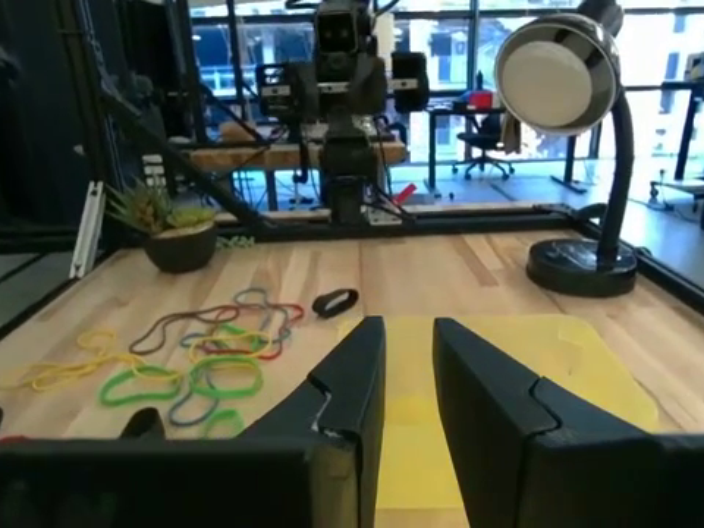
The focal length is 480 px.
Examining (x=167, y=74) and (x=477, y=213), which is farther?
(x=167, y=74)

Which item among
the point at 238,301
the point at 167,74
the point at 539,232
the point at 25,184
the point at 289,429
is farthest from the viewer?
the point at 167,74

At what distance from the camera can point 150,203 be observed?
63.3 cm

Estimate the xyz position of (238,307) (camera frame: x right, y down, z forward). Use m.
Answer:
(-0.127, 0.049, 0.544)

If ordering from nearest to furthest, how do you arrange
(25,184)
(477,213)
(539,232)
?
(539,232), (477,213), (25,184)

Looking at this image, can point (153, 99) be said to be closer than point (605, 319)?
No

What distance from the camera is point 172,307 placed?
1.809 feet

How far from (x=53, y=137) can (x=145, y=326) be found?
6.973 ft

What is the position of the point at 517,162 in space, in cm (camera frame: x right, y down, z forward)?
(157.9, -97.4, 449.8)

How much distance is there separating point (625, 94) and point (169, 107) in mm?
2391

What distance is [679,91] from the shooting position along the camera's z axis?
3583 mm

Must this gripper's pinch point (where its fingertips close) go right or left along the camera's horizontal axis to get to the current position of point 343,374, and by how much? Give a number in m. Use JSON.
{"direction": "left", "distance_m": 0.017}

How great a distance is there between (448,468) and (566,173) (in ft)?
14.42

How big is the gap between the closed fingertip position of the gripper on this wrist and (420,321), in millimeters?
264

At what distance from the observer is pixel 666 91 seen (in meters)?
3.62

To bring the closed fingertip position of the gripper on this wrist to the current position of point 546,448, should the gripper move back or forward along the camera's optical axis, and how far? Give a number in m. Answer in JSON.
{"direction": "back", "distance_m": 0.050}

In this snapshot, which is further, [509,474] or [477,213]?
[477,213]

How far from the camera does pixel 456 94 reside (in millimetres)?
4077

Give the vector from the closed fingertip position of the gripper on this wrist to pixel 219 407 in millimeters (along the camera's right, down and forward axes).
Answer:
(-119, 94, 271)

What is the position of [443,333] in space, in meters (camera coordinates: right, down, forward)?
(0.019, 0.015, 0.100)

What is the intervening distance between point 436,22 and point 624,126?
3.87m

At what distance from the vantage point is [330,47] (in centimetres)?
48.8

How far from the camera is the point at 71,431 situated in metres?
0.36

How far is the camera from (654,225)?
337.0cm

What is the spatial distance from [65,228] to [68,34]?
0.30m

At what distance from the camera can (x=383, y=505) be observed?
284mm

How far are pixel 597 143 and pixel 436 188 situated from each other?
5.375ft
